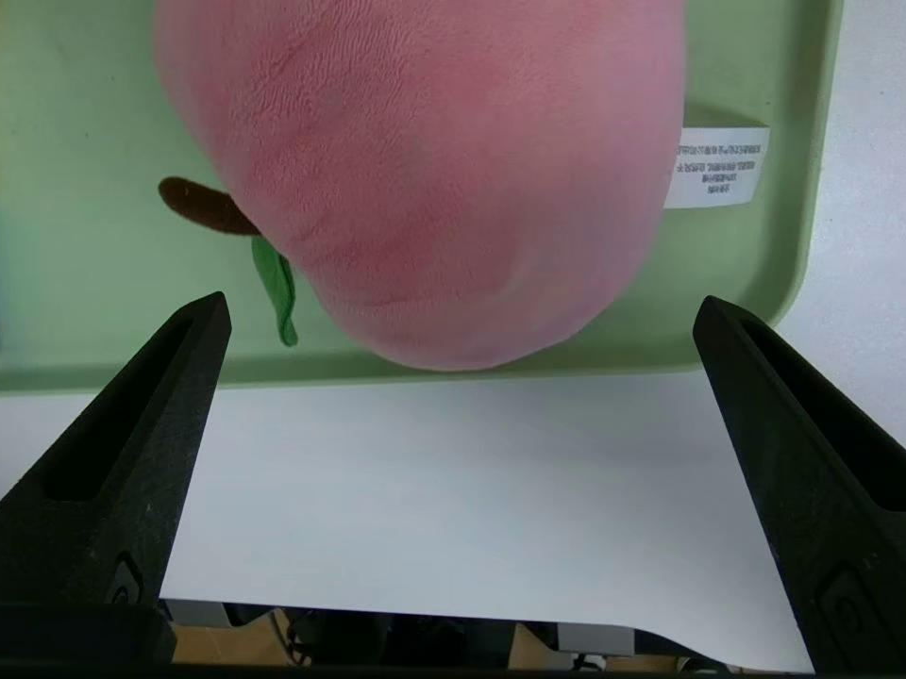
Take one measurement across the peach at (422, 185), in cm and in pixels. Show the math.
Real size ≈ 9.6 cm
Edge pixels: (225, 185), (668, 185)
Size in the image = 668 − 225 = 443 px
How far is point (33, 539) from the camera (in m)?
0.068
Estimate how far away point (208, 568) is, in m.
0.311
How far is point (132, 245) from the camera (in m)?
0.225
